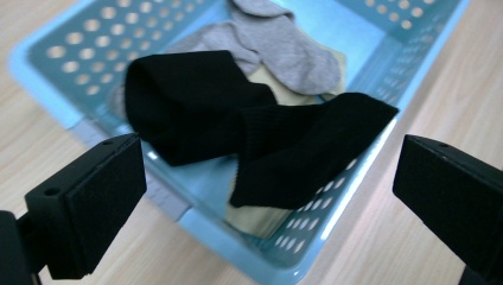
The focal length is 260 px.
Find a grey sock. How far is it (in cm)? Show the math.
Position in the image: (303, 65)
Edges: (263, 62), (297, 28)
Size in pixels = sqrt((297 - 263)^2 + (62 - 28)^2) = 48 px
Physical size: about 4.6 cm
Depth = focal length * physical size / size in pixels = 260 * 4.6 / 48 = 24.9 cm
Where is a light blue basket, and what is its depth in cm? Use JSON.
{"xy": [390, 33], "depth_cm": 28.5}
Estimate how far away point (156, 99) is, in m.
0.194
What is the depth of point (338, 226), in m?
0.219
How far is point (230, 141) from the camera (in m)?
0.204
